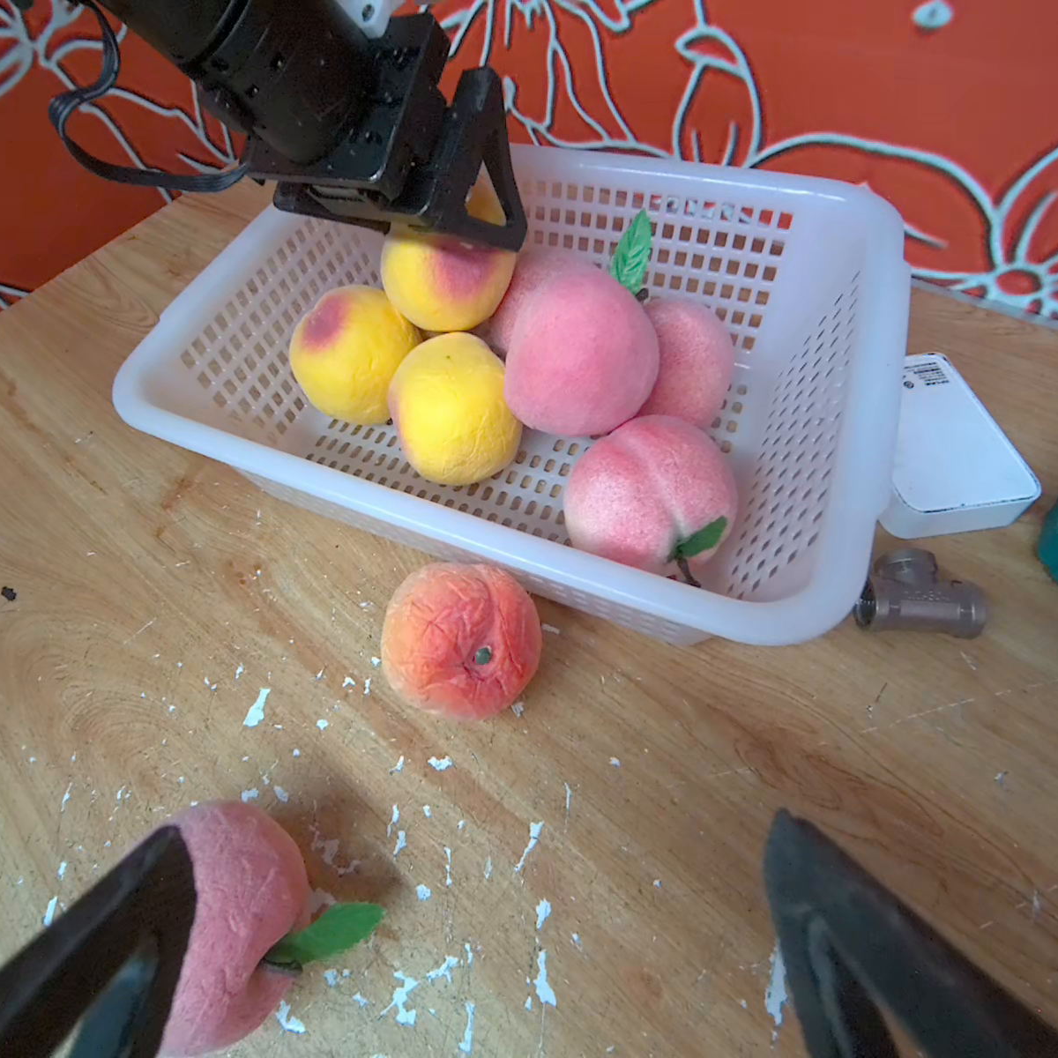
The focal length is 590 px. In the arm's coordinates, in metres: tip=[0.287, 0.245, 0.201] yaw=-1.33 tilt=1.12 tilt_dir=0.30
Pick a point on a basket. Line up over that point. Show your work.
Basket: pixel (778, 248)
Spot straight below the gripper: (534, 942)
Error right in the image ≈ 0.160 m
Error up in the image ≈ 0.310 m
Image right, in the arm's axes = (cos(yaw), sin(yaw)) = (cos(-1.33), sin(-1.33)) = (0.238, -0.971)
Image up, in the arm's axes = (-sin(yaw), cos(yaw)) = (0.971, 0.238)
Move = error right × image right + error up × image up = 0.160 × (0.238, -0.971) + 0.310 × (0.971, 0.238) = (0.339, -0.082) m
Target = tip + move = (0.287, 0.245) + (0.339, -0.082) = (0.626, 0.163) m
Distance to move = √(0.339² + (-0.082)²) = 0.349 m
Lined up to begin with (within 0.02 m)? 0.349 ≥ 0.02, so no
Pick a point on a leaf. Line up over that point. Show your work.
Leaf: pixel (349, 923)
Spot straight below the gripper: (534, 942)
Error right in the image ≈ -0.070 m
Error up in the image ≈ 0.004 m
Image right, in the arm's axes = (cos(yaw), sin(yaw)) = (cos(-1.33), sin(-1.33)) = (0.238, -0.971)
Image up, in the arm's axes = (-sin(yaw), cos(yaw)) = (0.971, 0.238)
Move = error right × image right + error up × image up = -0.070 × (0.238, -0.971) + 0.004 × (0.971, 0.238) = (-0.013, 0.069) m
Target = tip + move = (0.287, 0.245) + (-0.013, 0.069) = (0.274, 0.314) m
Distance to move = √((-0.013)² + 0.069²) = 0.070 m
Lined up to begin with (within 0.02 m)? 0.070 ≥ 0.02, so no
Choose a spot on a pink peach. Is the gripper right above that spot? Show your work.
Pink peach: pixel (696, 346)
Spot straight below the gripper: (534, 942)
Error right in the image ≈ 0.099 m
Error up in the image ≈ 0.240 m
Image right, in the arm's axes = (cos(yaw), sin(yaw)) = (cos(-1.33), sin(-1.33)) = (0.238, -0.971)
Image up, in the arm's axes = (-sin(yaw), cos(yaw)) = (0.971, 0.238)
Move = error right × image right + error up × image up = 0.099 × (0.238, -0.971) + 0.240 × (0.971, 0.238) = (0.257, -0.039) m
Target = tip + move = (0.287, 0.245) + (0.257, -0.039) = (0.544, 0.206) m
Distance to move = √(0.257² + (-0.039)²) = 0.260 m
Lined up (within 0.02 m)? 0.260 ≥ 0.02, so no
